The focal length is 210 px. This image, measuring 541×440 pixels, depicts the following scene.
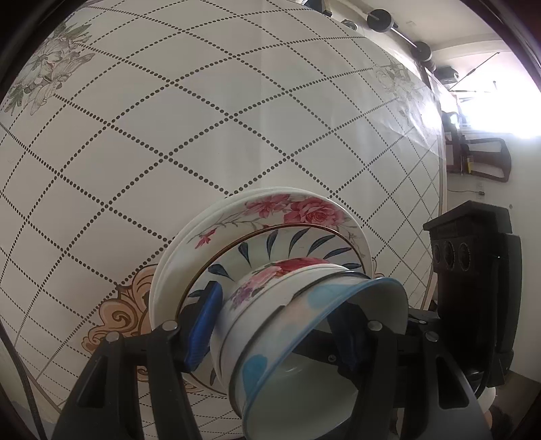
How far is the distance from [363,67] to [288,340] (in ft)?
1.006

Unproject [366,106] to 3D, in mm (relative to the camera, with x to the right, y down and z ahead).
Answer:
(116, -151, 200)

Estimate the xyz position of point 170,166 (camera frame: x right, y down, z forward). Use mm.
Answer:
(-75, -47, 137)

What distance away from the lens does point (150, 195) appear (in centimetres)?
13.4

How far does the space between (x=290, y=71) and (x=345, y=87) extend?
0.071 meters

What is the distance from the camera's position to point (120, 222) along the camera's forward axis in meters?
0.127

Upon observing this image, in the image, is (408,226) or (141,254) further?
(408,226)

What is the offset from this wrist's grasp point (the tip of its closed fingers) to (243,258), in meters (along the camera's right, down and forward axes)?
(-0.019, -0.016, 0.007)

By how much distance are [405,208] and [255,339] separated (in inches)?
11.18

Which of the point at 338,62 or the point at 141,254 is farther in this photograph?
the point at 338,62

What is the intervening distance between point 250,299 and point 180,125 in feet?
0.435

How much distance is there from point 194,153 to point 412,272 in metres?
0.374

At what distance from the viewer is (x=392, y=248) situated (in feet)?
0.851

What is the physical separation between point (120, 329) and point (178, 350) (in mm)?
126

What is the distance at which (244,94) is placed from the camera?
0.481 ft

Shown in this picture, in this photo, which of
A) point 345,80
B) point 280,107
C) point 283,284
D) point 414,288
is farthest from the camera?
point 414,288

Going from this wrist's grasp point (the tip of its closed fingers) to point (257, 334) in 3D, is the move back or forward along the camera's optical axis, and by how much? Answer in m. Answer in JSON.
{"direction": "back", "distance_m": 0.051}

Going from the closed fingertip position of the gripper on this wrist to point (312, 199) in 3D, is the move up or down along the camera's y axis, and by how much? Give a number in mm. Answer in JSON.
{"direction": "up", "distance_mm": 56}

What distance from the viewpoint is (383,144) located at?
221 mm

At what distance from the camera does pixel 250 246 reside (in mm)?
137

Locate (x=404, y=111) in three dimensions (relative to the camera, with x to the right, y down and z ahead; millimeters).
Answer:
(207, -184, 234)

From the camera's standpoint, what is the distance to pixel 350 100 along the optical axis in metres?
0.190

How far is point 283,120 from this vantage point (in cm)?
16.5

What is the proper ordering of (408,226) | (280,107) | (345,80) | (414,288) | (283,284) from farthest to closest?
1. (414,288)
2. (408,226)
3. (345,80)
4. (280,107)
5. (283,284)

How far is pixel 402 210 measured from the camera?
0.257 m

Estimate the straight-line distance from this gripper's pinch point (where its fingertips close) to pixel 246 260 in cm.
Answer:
2.4

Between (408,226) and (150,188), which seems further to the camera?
(408,226)
